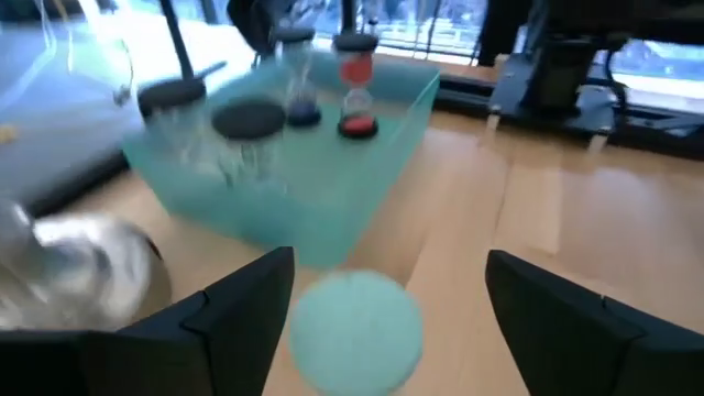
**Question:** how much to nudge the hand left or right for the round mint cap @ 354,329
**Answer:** 0.4 inches left

